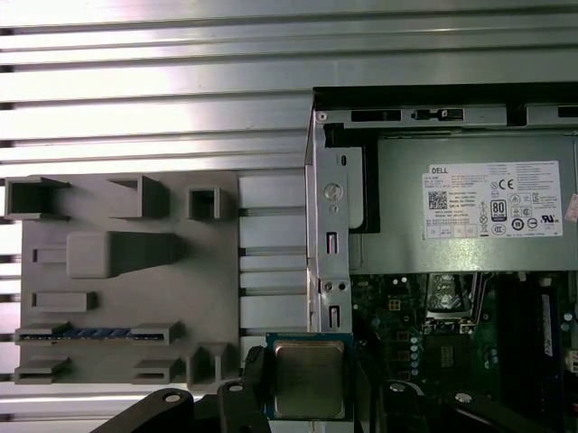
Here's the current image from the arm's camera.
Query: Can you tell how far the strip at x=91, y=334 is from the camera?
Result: ~337 mm.
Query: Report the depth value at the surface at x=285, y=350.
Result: ~147 mm.
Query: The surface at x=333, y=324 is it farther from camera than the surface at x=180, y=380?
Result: No.
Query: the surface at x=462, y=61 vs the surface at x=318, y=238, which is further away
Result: The surface at x=462, y=61.
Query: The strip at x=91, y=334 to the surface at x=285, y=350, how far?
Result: ~272 mm.
